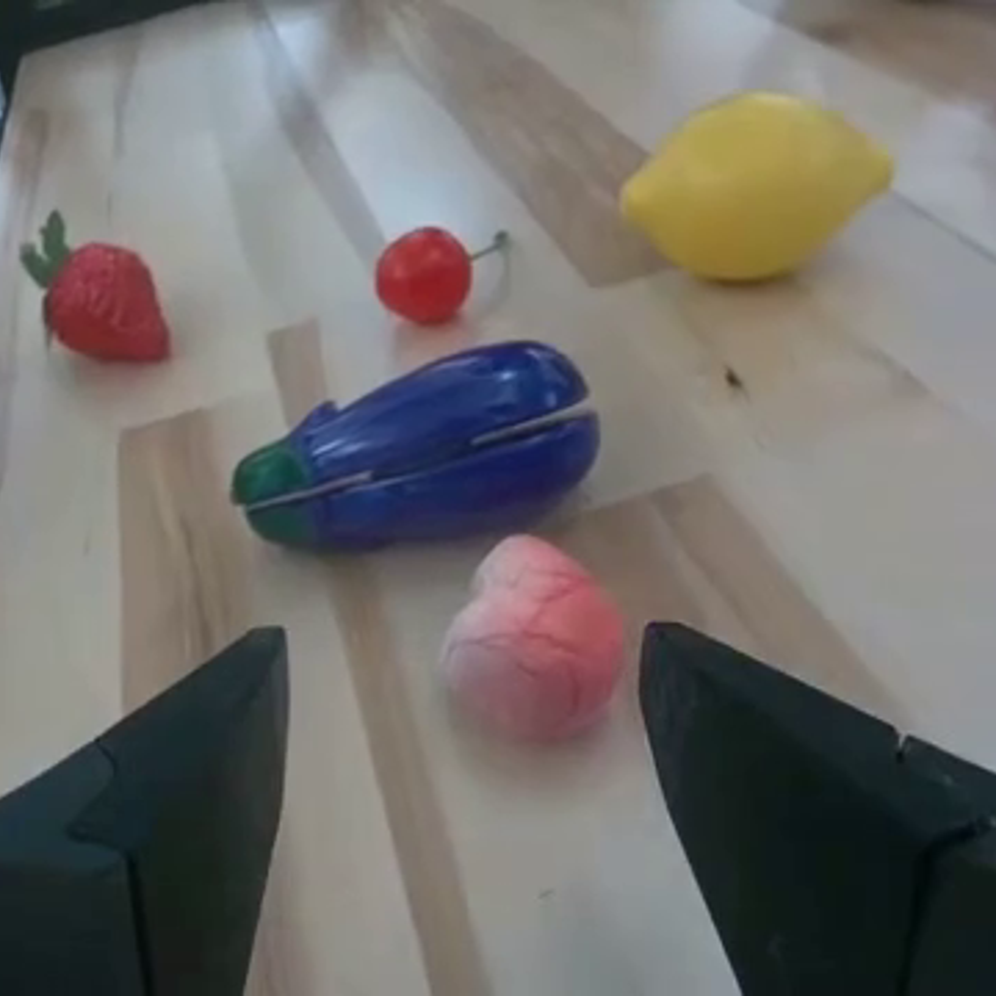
(1) Left or right of the claw is the strawberry?
A. left B. right
Solution: A
(2) Is 0.1 m more than the distance from the fingertips to the cherry?
A. No B. Yes
Solution: A
(3) How far is the strawberry from where the picture was taken?
A. 0.153 m B. 0.244 m
Solution: B
